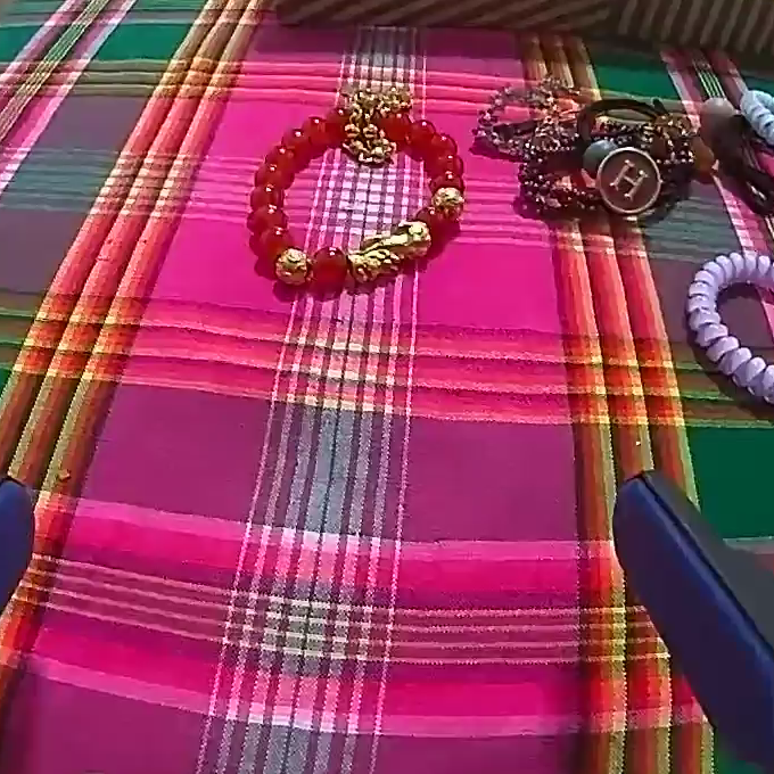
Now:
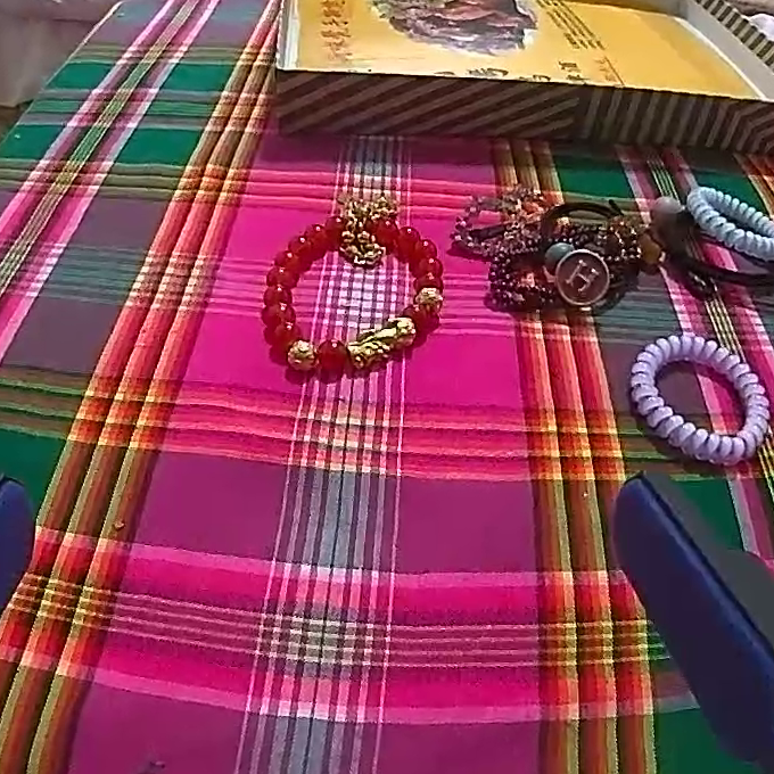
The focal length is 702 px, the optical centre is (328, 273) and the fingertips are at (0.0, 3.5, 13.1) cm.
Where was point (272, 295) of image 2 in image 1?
[260, 196]
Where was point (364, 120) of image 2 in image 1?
[375, 8]
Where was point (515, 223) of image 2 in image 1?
[547, 120]
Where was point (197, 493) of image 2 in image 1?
[160, 436]
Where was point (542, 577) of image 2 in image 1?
[584, 548]
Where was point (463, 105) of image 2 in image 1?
out of view
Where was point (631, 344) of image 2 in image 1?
[685, 261]
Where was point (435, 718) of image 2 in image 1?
[446, 730]
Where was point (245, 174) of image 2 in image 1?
[237, 67]
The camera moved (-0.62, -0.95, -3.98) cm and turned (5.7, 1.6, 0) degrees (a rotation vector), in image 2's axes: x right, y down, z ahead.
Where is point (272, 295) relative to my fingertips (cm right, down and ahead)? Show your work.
Same point in image 1: (260, 196)
Lens distortion: small
Corrected for the turn = (260, 196) rotated by (-5.7, -1.6, 0) degrees = (241, 266)
Disparity in x = 241 - 272 = -31 px
Pixels from centre = 241 - 328 = -87 px
Depth = (focal length · move right - pixels from centre · move ahead) / disparity = (702 · (-0.62) - (-87) · (-3.98)) / (-31) = (-435.24 - 346.26) / (-31) = -781.5 / (-31) = 25.2 cm
Right of the camera = (x - centre x) · depth / focal length = (272 - 328) · 25.2 / 702 = -2.0 cm
Down from the camera = (y - centre y) · depth / focal length = (295 - 273) · 25.2 / 702 = 0.8 cm
From the fingertips = (right, down, depth) - fingertips = (-2.0, 0.8, 25.2) - (0.0, 3.5, 13.1) = (-2.0, -2.7, 12.1) cm
Is that point where the fingertips would close? no
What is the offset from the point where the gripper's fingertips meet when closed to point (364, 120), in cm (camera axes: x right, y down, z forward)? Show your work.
Same point in image 1: (375, 8)
Lens distortion: too large to triangulate
Depth by eye ≈ 33.0 cm
Right of the camera ≈ 1.8 cm
Down from the camera ≈ -7.3 cm
From the fingertips = (right, down, depth) - fingertips = (1.8, -7.3, 33.0) - (0.0, 3.5, 13.1) = (1.8, -10.8, 19.9) cm
Is that point where the fingertips would close? no
